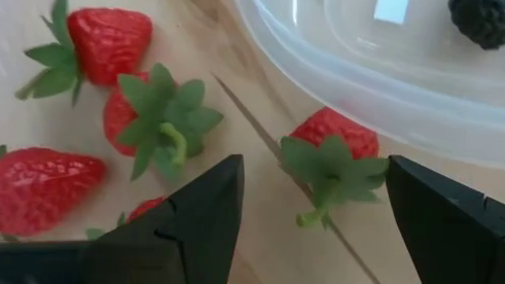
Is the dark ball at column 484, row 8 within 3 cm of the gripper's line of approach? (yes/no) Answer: No.
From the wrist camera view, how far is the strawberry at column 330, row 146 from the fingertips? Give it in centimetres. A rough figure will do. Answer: ~1 cm.
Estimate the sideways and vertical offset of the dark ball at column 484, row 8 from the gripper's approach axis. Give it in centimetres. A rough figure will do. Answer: Right 6 cm, up 5 cm.
